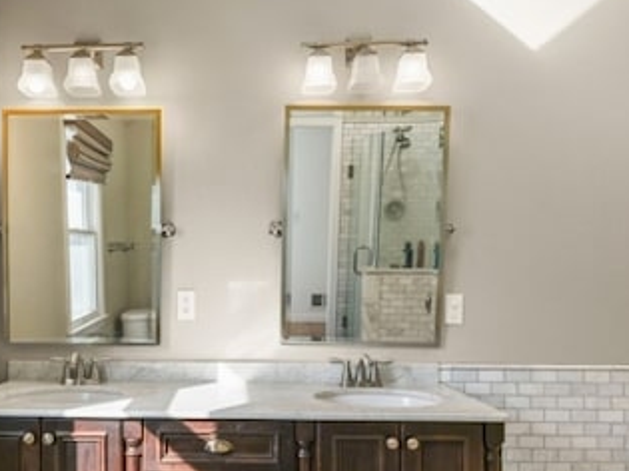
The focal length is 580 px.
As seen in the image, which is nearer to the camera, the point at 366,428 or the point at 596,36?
the point at 366,428

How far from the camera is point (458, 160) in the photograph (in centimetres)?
248

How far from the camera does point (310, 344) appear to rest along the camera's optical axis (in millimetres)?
2331

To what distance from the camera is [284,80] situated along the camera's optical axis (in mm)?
2423

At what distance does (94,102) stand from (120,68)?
0.19m

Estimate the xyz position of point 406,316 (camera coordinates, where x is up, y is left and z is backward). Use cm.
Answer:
(-33, -35, -237)

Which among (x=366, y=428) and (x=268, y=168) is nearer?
(x=366, y=428)

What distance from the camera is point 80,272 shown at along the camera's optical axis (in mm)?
2234

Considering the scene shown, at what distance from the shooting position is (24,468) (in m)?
1.63

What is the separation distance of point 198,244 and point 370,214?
702 millimetres

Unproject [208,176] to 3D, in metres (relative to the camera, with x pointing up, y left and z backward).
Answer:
(0.23, 0.44, -2.35)

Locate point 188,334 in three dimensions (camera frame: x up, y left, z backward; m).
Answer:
(-0.41, 0.52, -2.28)

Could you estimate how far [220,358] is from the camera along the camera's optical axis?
2.28 m

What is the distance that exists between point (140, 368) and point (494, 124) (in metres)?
1.72

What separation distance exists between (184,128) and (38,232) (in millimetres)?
727

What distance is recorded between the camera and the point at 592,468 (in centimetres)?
238

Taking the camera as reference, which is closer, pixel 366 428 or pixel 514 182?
pixel 366 428

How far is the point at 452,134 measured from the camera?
2481 millimetres

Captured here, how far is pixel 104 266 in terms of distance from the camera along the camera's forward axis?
2256mm

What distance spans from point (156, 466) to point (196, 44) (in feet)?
5.39

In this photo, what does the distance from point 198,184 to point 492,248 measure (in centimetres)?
121
